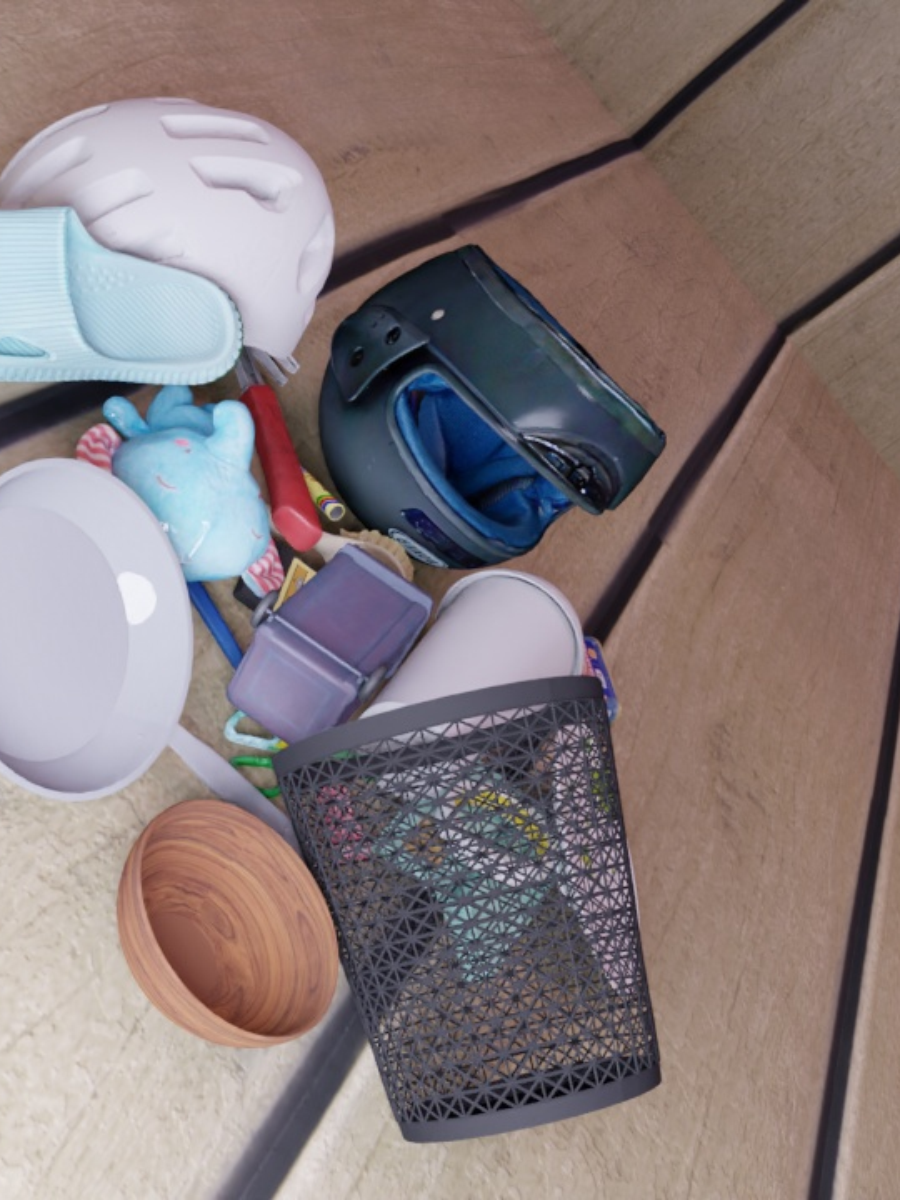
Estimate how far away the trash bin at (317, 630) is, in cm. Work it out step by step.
Edges: (393, 571), (253, 722)
True span parallel to the image plane ≈ 14.5 cm
Apparent span = √((393 - 253)² + (722 - 571)²) = 206 px
Focal length ≈ 1530 px
Distance = focal length × true span / apparent span = 1530 × 14.5 / 206 = 107.7 cm
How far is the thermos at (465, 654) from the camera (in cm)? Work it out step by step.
Edges: (360, 719), (597, 671)
True span parallel to the image plane ≈ 19.1 cm
Apparent span = √((597 - 360)² + (719 - 671)²) = 242 px
Distance = focal length × true span / apparent span = 1530 × 19.1 / 242 = 120.8 cm
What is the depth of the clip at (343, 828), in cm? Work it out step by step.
Edges: (324, 786), (359, 862)
True span parallel to the image plane ≈ 5.9 cm
Apparent span = √((359 - 324)² + (862 - 786)²) = 84 px
Distance = focal length × true span / apparent span = 1530 × 5.9 / 84 = 107.5 cm
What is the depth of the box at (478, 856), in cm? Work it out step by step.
Edges: (381, 779), (504, 964)
True span parallel to the image plane ≈ 16.8 cm
Apparent span = √((504 - 381)² + (964 - 779)²) = 222 px
Distance = focal length × true span / apparent span = 1530 × 16.8 / 222 = 115.8 cm
